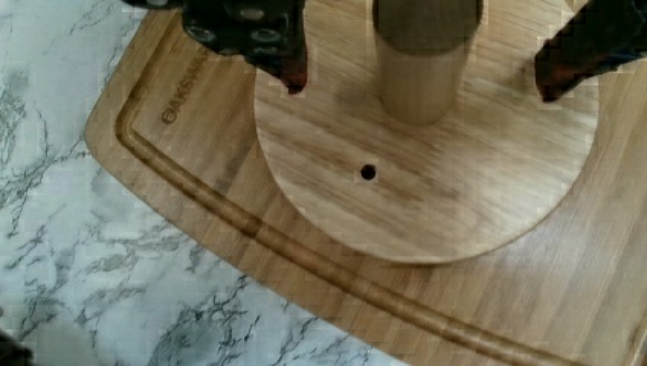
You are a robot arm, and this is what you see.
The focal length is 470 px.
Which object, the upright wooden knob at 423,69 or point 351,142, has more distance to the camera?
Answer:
point 351,142
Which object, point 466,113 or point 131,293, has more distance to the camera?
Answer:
point 131,293
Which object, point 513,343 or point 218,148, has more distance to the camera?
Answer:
point 218,148
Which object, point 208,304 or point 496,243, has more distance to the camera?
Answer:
point 208,304
